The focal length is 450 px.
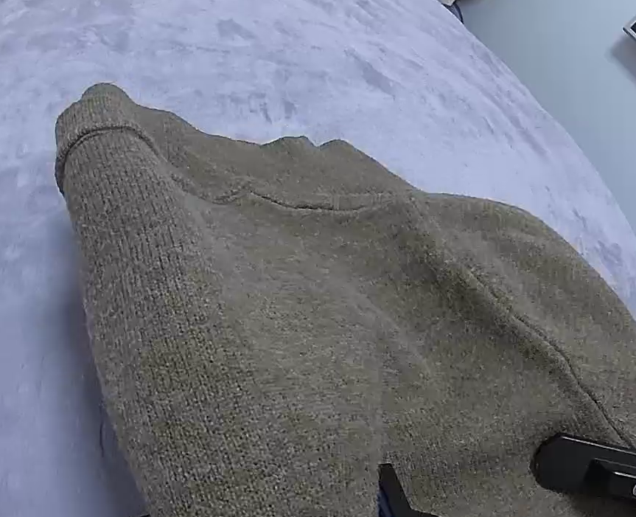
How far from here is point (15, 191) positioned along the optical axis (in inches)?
8.66

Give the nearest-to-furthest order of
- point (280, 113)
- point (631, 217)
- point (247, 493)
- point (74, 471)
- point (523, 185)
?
1. point (247, 493)
2. point (74, 471)
3. point (280, 113)
4. point (523, 185)
5. point (631, 217)

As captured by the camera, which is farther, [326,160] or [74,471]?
[326,160]

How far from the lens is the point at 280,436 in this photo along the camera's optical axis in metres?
0.083

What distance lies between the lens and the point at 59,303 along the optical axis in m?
0.196

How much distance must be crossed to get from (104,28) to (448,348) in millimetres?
382

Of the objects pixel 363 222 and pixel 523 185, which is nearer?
pixel 363 222

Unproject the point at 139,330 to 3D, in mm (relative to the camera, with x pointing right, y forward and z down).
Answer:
(-38, 91, 14)

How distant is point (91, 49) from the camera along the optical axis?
316 mm

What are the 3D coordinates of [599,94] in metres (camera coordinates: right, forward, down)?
(0.994, 1.334, -0.641)

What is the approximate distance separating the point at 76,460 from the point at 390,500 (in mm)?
140

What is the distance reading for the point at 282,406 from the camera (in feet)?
0.292

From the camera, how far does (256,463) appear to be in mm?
77

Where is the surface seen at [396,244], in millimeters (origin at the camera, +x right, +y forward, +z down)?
(32, 184, -6)

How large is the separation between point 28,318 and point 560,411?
0.233 metres

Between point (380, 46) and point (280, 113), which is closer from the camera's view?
point (280, 113)

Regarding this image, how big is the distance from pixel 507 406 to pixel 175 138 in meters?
0.170

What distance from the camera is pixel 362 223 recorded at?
7.49 inches

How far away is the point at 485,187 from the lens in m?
0.459

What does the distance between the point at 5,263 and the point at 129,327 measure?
0.516 ft

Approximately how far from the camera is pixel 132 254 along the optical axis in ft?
0.333

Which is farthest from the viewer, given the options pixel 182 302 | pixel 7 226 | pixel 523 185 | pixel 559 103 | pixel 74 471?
pixel 559 103

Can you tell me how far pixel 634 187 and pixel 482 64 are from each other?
35.28 inches
